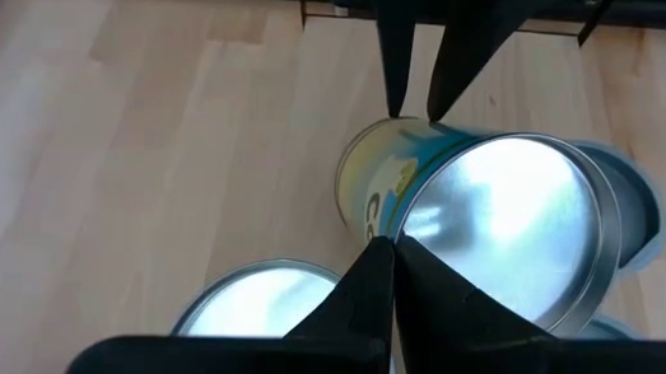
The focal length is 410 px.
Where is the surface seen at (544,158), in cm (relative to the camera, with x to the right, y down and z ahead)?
(6.6, -0.9, 12.5)

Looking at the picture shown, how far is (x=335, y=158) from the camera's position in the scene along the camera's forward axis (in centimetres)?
25.1

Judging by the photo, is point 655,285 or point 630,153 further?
point 630,153

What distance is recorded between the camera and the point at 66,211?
0.962ft

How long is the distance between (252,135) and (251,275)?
19.6 cm

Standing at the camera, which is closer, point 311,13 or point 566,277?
point 566,277

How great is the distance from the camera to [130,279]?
0.27 m

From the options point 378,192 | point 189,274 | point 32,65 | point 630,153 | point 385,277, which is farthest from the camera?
point 32,65

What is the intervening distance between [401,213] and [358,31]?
0.21 m

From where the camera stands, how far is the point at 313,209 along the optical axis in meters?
0.24

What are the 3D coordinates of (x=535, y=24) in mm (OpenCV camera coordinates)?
(171, -137, 337)

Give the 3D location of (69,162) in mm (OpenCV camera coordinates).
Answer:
(-193, -18, 309)

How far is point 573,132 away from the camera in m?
0.26

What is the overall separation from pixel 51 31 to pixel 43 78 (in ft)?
0.17

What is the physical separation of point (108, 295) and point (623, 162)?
0.30m

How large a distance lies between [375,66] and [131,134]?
0.19 metres

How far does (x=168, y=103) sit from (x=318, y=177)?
0.16 meters

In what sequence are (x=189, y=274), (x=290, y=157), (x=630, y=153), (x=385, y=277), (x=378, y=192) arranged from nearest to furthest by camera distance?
(x=385, y=277), (x=378, y=192), (x=290, y=157), (x=189, y=274), (x=630, y=153)

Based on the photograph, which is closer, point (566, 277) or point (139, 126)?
point (566, 277)

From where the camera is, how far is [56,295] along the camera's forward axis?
27.0cm

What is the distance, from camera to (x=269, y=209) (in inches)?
11.39

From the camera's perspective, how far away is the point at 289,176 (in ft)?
0.81

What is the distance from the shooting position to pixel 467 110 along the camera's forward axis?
263 millimetres
